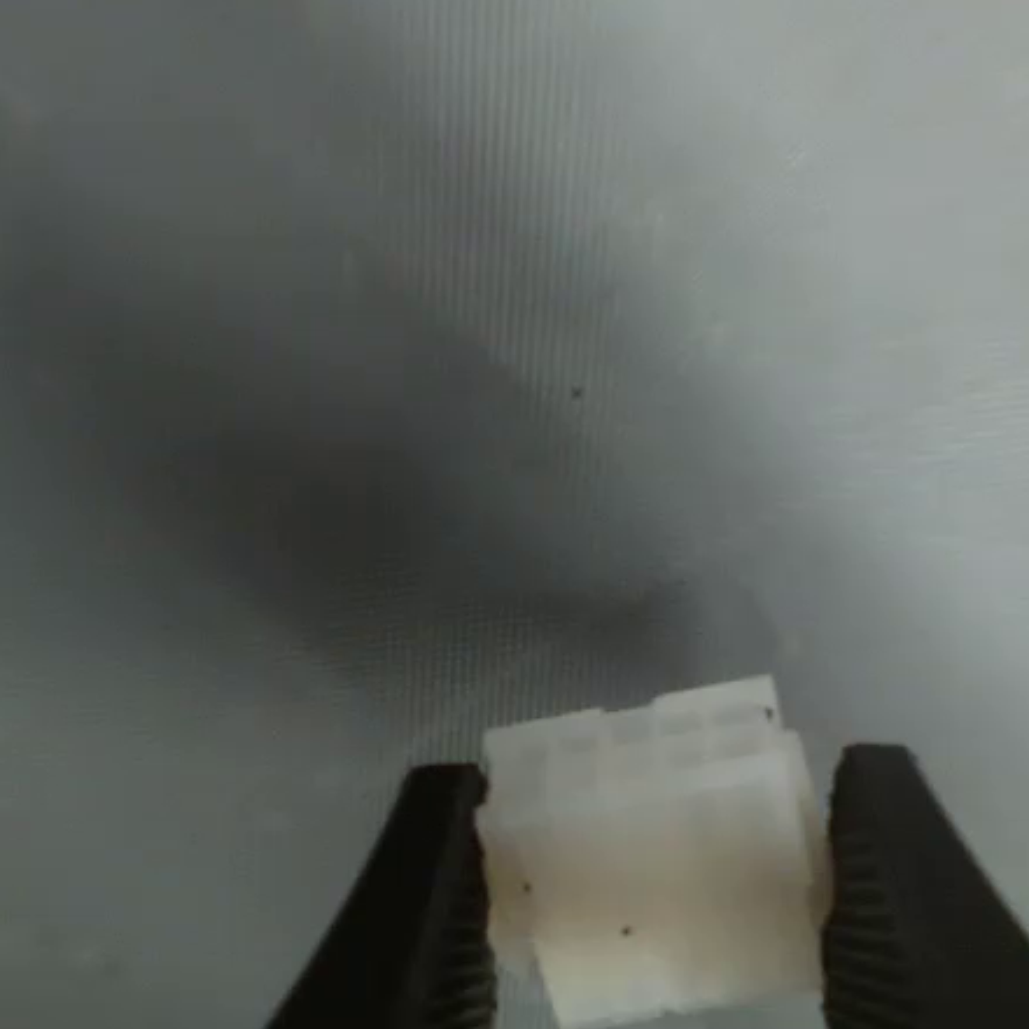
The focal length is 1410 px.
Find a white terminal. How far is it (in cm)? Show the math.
Pixel: (654, 831)
Endpoints: (489, 887), (822, 827)
Size in the image = √((822 − 489)² + (887 − 827)²) = 338 px
Actual size ≈ 2.8 cm
Depth = focal length × actual size ÷ size in the image = 1410 × 2.8 ÷ 338 = 11.7 cm
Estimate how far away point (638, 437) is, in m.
0.14
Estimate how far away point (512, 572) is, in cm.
14.7
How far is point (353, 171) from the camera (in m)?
0.13
